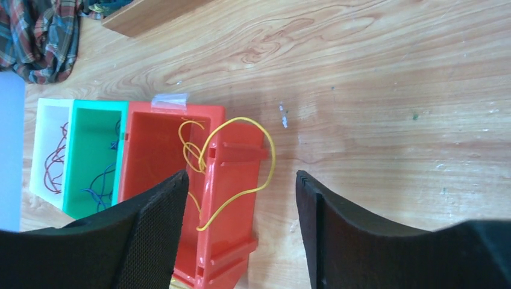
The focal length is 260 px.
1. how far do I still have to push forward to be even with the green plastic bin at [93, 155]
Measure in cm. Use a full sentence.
Projected onto the approach axis, the distance from the fingertips to the green plastic bin at [93, 155] comes to 12.2 centimeters.
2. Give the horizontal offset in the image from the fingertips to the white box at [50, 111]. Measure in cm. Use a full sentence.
The lateral move that lines the hand up with the white box at [50, 111] is 29.8 centimeters to the left.
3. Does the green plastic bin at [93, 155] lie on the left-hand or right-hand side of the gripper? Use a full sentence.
Measured against the claw, the green plastic bin at [93, 155] lies left.
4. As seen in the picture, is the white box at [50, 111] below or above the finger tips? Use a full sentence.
In the picture, the white box at [50, 111] is above the finger tips.
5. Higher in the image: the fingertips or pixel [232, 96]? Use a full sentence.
In the image, pixel [232, 96] appears higher than the fingertips.
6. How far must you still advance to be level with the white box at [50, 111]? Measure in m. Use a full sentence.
Ignoring sideways offset, the white box at [50, 111] is ahead of the fingertips along the gripper's axis by 0.201 meters.
